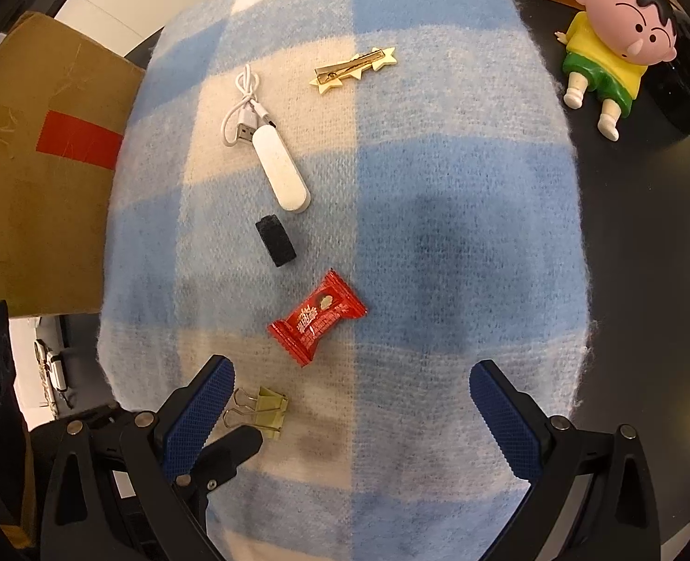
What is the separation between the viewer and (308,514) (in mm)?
157

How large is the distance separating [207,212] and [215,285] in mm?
50

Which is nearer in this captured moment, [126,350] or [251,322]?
[251,322]

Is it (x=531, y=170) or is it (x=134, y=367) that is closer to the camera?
(x=531, y=170)

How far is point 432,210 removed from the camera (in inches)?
5.36

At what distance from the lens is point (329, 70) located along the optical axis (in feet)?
0.47

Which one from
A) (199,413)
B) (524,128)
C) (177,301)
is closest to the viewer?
(199,413)

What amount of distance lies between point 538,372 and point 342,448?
0.391 feet

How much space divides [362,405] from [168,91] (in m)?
0.32

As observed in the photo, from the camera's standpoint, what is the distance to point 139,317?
0.19 m

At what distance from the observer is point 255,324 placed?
6.43 inches

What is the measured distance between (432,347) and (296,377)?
78mm

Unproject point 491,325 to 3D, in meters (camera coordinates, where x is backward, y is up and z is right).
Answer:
(-0.129, -0.022, 0.073)

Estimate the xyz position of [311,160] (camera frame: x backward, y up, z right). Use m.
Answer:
(-0.154, 0.069, -0.019)

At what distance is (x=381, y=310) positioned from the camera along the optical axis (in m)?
0.14

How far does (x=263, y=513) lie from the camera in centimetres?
16.8

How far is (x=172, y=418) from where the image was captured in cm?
6.6

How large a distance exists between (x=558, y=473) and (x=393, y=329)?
10.6 cm

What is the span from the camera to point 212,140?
174 mm

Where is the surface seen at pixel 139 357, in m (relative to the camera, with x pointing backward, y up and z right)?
(-0.196, -0.067, -0.180)

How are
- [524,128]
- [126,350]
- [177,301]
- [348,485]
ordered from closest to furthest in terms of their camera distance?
[524,128]
[348,485]
[177,301]
[126,350]

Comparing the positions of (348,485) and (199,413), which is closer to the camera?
(199,413)

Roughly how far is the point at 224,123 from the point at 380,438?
220 mm
